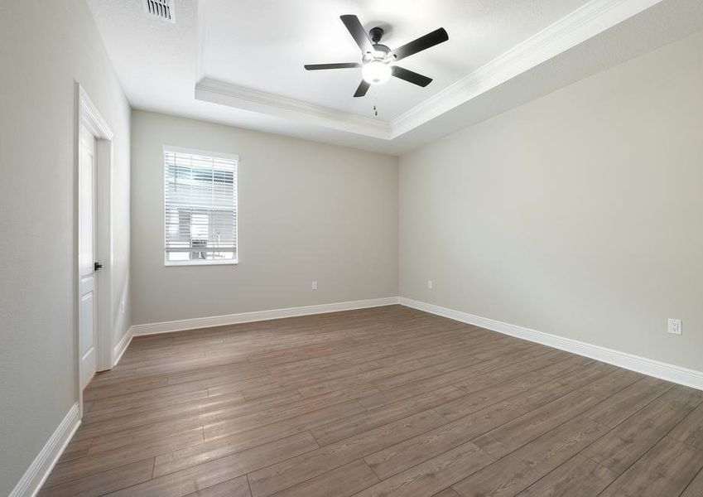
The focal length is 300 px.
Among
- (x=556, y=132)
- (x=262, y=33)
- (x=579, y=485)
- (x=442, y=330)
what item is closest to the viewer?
(x=579, y=485)

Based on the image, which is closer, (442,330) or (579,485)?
(579,485)

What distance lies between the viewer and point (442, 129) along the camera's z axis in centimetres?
432

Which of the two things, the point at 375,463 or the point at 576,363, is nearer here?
the point at 375,463

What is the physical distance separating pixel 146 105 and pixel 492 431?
4.61m

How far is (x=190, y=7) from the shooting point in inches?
83.3

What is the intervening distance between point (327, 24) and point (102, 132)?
207 centimetres

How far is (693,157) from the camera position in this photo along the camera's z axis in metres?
2.39

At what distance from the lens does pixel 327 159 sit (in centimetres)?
488

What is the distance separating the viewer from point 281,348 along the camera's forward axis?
3.25 m

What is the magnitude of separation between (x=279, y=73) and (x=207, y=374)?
3118mm

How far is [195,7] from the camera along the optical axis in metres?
2.12

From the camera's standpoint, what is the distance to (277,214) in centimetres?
450

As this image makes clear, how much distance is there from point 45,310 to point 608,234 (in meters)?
4.23

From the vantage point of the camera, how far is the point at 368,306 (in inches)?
207

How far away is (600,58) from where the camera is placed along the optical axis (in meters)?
2.68

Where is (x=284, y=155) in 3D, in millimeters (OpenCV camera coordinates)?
(-1010, -1403, 4543)

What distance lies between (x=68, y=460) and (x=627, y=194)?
4.45 meters

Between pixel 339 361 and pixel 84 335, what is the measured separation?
2092mm

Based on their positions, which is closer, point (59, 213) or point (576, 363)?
point (59, 213)

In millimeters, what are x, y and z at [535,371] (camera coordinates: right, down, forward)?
(1625, 1087, 2666)

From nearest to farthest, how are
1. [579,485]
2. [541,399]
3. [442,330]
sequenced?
[579,485] → [541,399] → [442,330]

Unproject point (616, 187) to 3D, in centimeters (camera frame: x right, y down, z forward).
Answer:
(248, -57, 282)
